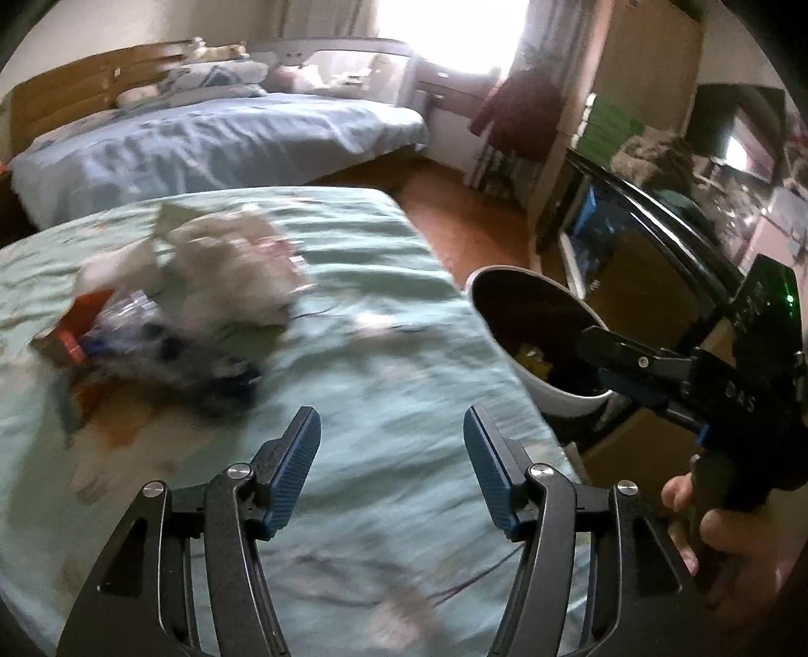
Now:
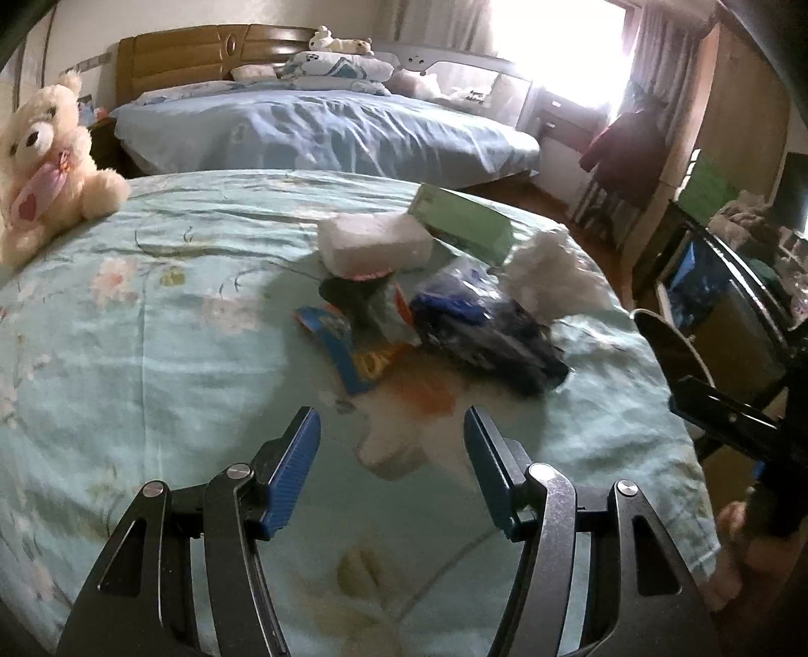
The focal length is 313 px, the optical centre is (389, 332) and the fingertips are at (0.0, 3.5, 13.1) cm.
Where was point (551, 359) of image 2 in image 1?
[209, 377]
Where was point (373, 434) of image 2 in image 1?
[80, 467]
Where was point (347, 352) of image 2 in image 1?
[65, 395]
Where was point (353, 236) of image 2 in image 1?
[87, 282]
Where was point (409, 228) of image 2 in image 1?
[138, 258]
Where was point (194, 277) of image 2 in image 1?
[8, 347]
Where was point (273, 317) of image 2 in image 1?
[42, 371]
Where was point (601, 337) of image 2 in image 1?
[375, 320]
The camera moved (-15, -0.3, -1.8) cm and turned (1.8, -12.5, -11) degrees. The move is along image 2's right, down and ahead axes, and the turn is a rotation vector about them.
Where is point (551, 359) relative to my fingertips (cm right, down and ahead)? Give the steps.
Match in image 1: (209, 377)
Lens distortion: too large to triangulate
Depth by eye ≈ 16.2 cm
Right of the camera ≈ 9.3 cm
Down from the camera ≈ 1.5 cm
Offset = (right, down, depth) - fingertips = (9.3, 1.5, 16.2) - (0.0, 3.5, 13.1) = (9.3, -2.0, 3.1) cm
Between the fingers? no
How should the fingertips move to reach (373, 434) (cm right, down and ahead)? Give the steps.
Match in image 1: (80, 467)
Lens distortion: too large to triangulate
Depth by eye ≈ 14.4 cm
Right of the camera ≈ -0.7 cm
Down from the camera ≈ 4.9 cm
Offset = (right, down, depth) - fingertips = (-0.7, 4.9, 14.4) - (0.0, 3.5, 13.1) = (-0.7, 1.4, 1.3) cm
Between the fingers? maybe
